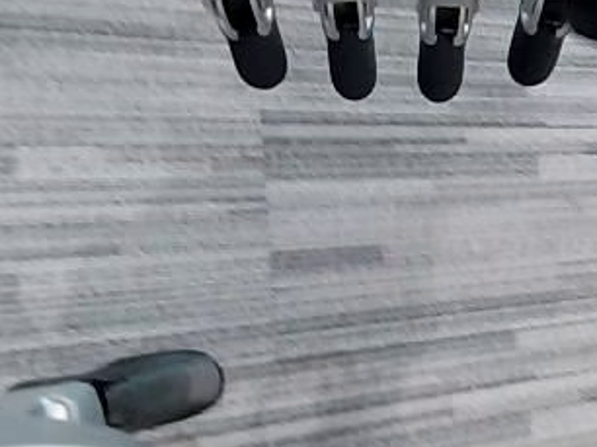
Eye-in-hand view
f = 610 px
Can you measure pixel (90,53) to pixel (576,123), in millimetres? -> I get 542 mm.
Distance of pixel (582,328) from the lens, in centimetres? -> Close to 69 cm.
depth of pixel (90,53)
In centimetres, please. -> The camera is 62 cm from pixel (90,53).
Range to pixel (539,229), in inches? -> The camera is 27 in from pixel (539,229).
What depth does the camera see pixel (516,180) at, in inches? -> The depth is 27 in.
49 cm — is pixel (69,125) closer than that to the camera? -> No.
